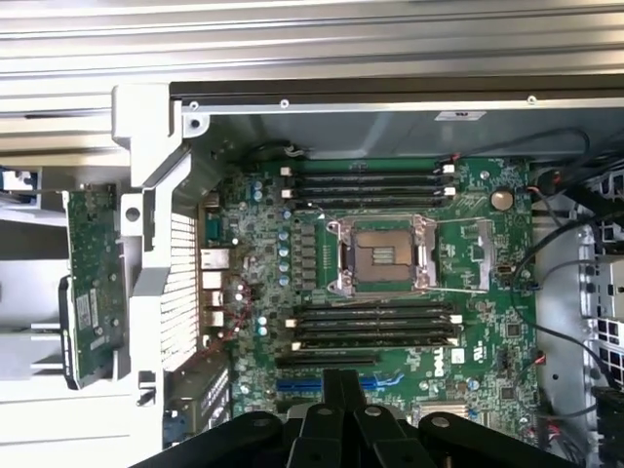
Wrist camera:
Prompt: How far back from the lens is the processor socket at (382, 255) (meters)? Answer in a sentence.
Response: The estimated depth of the processor socket at (382, 255) from the camera is 0.356 meters.

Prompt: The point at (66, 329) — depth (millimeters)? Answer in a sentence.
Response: The distance between the lens and the point at (66, 329) is 293 millimeters.

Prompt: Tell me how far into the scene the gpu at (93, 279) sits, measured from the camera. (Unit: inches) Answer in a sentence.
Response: The depth of the gpu at (93, 279) is 12.2 inches.

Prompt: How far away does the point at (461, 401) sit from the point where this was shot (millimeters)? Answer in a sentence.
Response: Relative to the camera, the point at (461, 401) sits at a depth of 351 millimeters.

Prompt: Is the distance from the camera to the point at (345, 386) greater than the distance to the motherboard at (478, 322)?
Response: No.

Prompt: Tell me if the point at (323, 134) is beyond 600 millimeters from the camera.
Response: No.

